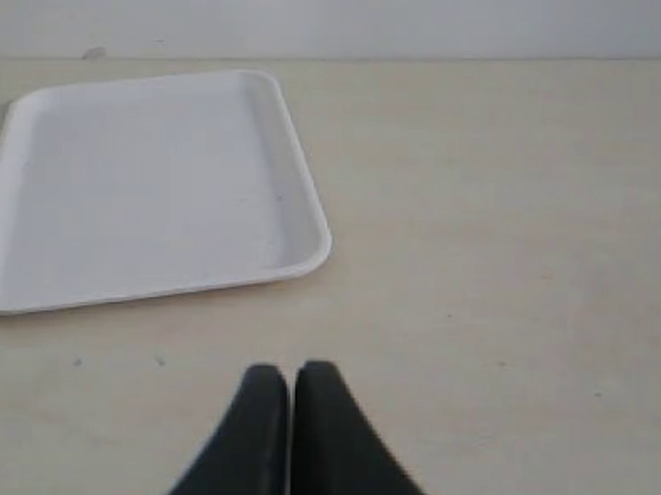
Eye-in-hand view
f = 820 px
| fingertips → the tray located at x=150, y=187 | 0.41 m. |
